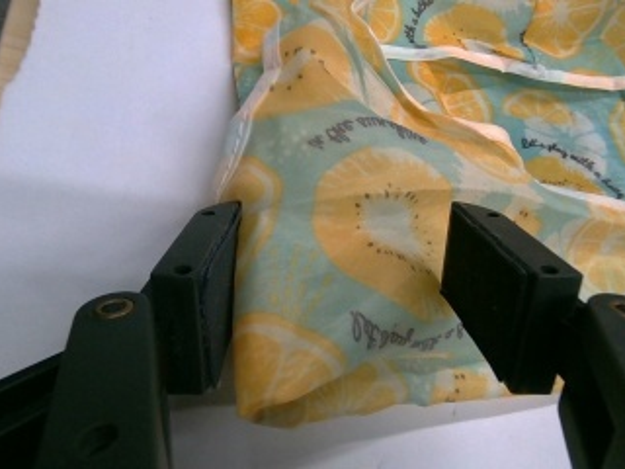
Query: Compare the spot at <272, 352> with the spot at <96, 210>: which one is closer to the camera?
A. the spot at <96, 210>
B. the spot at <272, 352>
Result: B
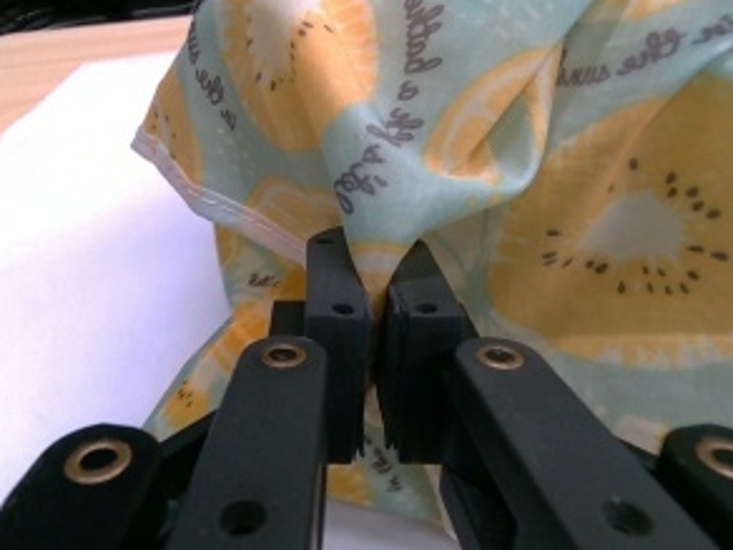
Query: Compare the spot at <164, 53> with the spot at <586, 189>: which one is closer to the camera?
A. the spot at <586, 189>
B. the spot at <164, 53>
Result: A
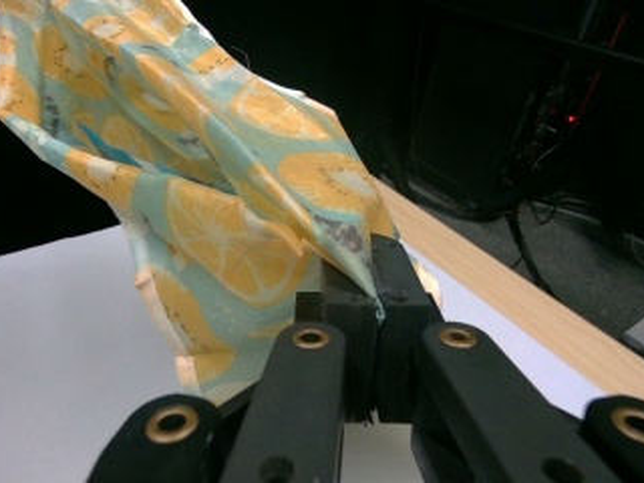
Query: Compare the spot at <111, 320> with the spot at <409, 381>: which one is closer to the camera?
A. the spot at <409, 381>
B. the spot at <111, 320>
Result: A
